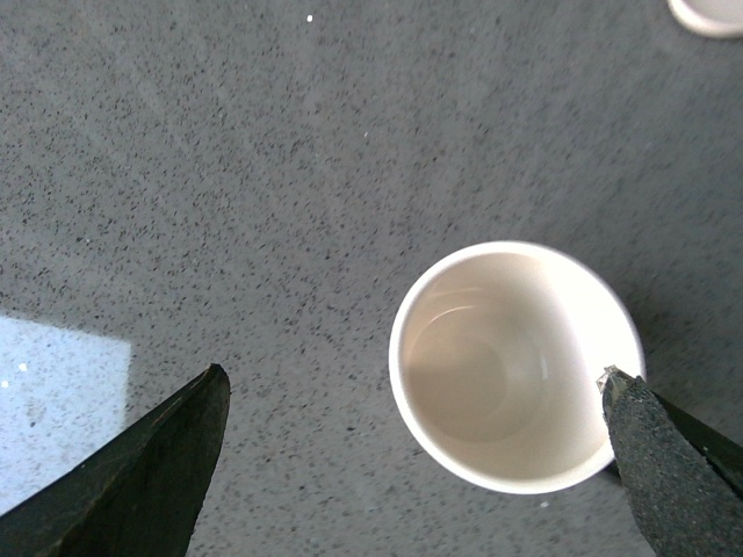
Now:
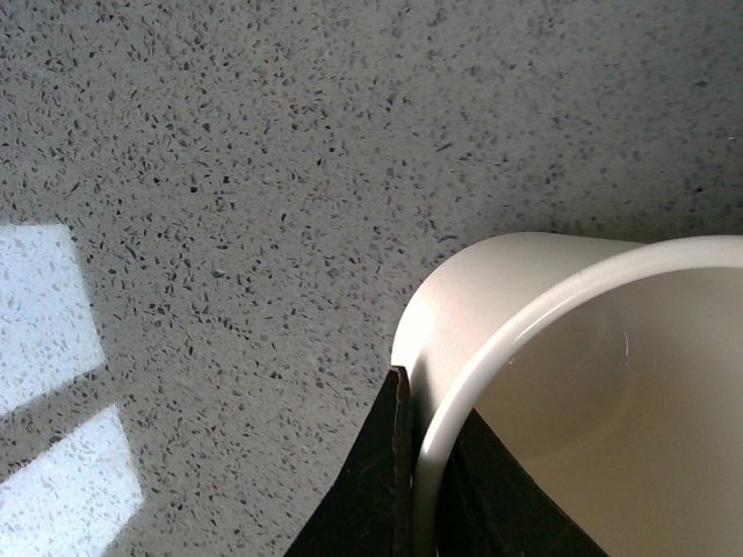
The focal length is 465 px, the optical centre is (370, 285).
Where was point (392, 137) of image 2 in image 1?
[446, 246]
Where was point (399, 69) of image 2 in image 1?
[454, 211]
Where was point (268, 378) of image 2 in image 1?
[348, 377]
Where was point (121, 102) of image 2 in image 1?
[300, 207]
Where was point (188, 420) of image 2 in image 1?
[291, 396]
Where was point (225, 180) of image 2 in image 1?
[347, 255]
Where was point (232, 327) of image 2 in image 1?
[333, 340]
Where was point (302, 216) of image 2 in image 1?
[387, 281]
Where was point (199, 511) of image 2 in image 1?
[281, 464]
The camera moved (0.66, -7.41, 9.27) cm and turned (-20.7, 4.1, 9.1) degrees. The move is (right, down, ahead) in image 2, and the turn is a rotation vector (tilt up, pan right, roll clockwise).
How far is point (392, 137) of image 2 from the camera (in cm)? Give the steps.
In image 1: (446, 246)
Lens distortion: small
Corrected for the turn = (446, 246) rotated by (20.7, -4.1, -9.1) degrees = (396, 55)
Disparity in y = 55 - 137 = -82 px
Pixels from centre = 55 - 285 = -230 px
Depth = (focal length * move down - pixels from centre * move ahead) / disparity = (465 * (-7.41) - (-230) * 9.27) / (-82) = (-3445.65 - (-2132.1)) / (-82) = -1313.55 / (-82) = 16.0 cm
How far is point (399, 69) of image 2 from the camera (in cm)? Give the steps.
In image 1: (454, 211)
Lens distortion: small
Corrected for the turn = (454, 211) rotated by (20.7, -4.1, -9.1) degrees = (400, 10)
Disparity in y = 10 - 69 = -59 px
Pixels from centre = 10 - 285 = -275 px
Depth = (focal length * move down - pixels from centre * move ahead) / disparity = (465 * (-7.41) - (-275) * 9.27) / (-59) = (-3445.65 - (-2549.25)) / (-59) = -896.4 / (-59) = 15.2 cm
